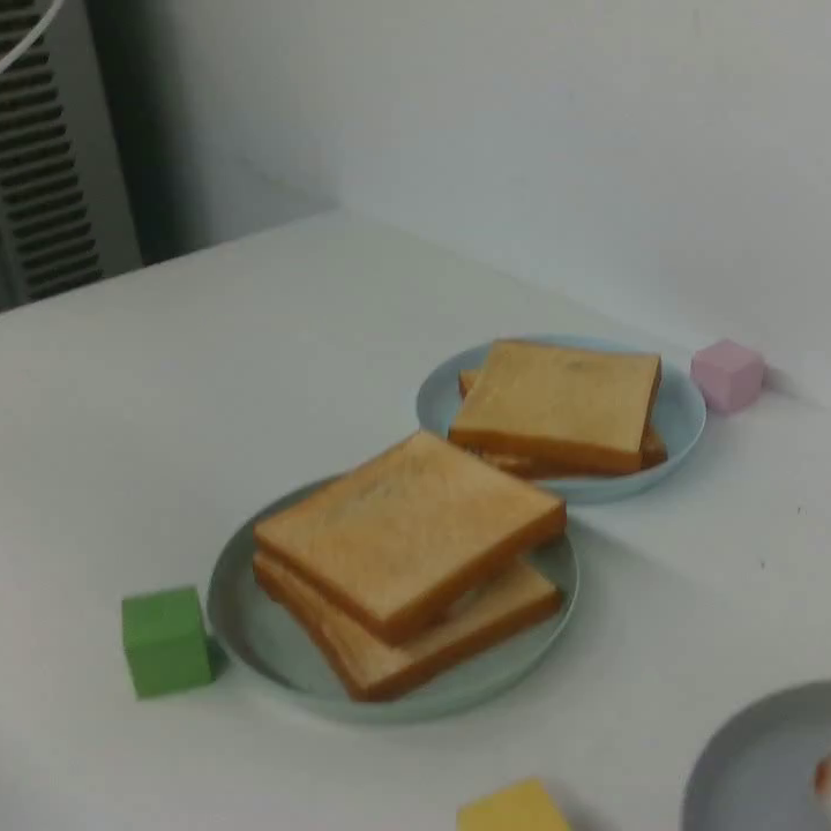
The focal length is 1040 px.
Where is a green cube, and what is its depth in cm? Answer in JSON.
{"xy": [166, 653], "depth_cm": 48.0}
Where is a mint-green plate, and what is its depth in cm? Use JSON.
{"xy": [254, 624], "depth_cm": 52.5}
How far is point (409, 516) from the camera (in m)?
0.530
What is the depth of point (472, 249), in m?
0.895
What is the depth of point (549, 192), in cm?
79.9
